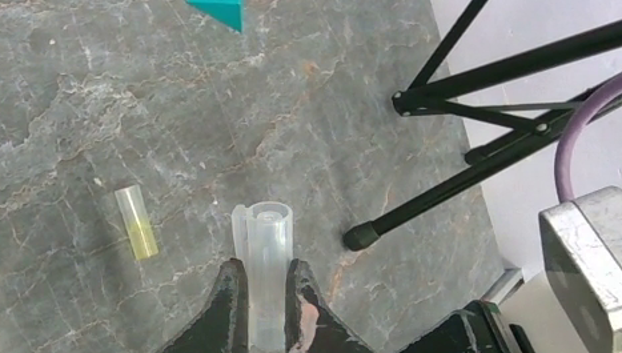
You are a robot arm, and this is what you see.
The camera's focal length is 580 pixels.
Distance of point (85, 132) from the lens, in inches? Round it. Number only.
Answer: 12
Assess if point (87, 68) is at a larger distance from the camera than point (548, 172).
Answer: No.
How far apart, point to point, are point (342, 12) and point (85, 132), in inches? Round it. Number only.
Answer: 11
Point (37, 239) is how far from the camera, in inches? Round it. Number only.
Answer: 10
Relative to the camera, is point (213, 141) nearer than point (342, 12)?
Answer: Yes.
